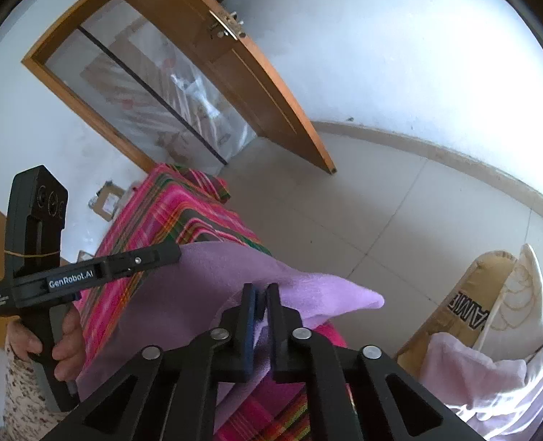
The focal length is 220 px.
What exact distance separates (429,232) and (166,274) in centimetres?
93.6

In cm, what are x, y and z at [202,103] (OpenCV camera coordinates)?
(-58.6, -101.9, 166.7)

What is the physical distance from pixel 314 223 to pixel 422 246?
547 millimetres

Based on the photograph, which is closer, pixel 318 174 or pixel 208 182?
pixel 208 182

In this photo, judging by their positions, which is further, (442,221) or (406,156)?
(406,156)

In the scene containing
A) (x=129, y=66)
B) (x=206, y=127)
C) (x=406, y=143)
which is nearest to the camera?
(x=406, y=143)

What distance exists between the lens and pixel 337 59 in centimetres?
84.3

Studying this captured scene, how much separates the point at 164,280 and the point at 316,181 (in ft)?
3.862

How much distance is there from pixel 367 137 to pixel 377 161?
19.9cm

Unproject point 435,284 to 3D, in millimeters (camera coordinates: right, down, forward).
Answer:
(612, 227, 637)

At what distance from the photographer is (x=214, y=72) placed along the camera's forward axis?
4.250ft

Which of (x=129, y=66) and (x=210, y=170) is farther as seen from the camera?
(x=210, y=170)

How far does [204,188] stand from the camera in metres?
0.737

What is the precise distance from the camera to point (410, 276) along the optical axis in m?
0.711

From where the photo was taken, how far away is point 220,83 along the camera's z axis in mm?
1435

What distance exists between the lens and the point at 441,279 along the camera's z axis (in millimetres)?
630

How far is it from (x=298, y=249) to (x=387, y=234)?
43.4cm

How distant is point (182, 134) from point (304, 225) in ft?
4.330

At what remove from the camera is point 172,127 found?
1.619 m

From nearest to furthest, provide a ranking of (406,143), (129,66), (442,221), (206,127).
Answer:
(442,221) → (406,143) → (129,66) → (206,127)

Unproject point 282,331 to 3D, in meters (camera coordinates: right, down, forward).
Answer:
(0.004, 0.042, 0.076)

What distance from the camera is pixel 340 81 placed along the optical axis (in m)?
0.970

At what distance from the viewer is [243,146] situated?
6.738 feet
